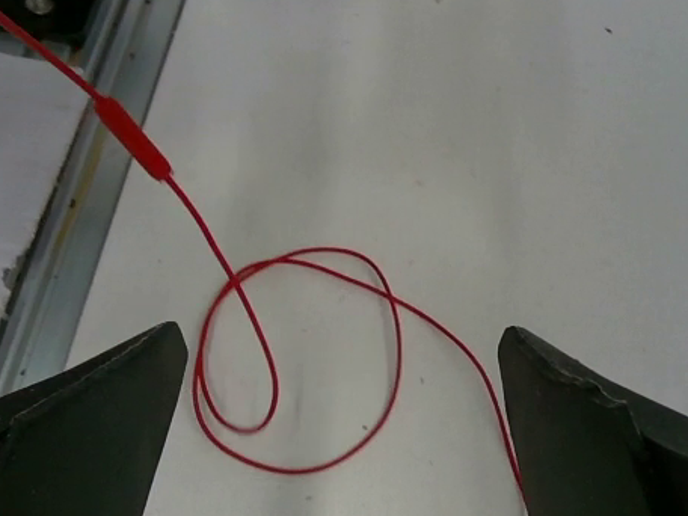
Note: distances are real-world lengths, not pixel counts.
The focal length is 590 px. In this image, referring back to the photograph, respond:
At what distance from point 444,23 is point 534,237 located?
0.217 m

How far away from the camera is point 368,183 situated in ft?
1.428

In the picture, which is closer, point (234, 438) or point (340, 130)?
point (234, 438)

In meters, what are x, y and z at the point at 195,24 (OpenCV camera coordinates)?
(-0.118, -0.185, 0.478)

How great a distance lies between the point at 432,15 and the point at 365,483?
39.6 centimetres

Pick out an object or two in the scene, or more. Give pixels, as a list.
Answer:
- loose cord (320, 267)

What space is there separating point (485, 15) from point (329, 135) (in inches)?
8.12

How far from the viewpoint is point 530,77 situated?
1.669 ft

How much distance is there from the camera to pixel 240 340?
369 mm

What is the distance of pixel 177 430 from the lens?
1.115ft

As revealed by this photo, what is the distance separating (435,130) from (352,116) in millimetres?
66

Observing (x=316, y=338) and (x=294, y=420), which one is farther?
(x=316, y=338)

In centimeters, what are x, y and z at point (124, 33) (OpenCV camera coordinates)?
(-17.1, -17.4, 46.9)

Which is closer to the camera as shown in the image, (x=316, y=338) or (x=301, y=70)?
(x=316, y=338)

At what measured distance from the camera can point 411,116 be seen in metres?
0.469

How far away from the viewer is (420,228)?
1.393ft

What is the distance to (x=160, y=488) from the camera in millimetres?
325

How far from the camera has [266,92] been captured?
0.458 metres
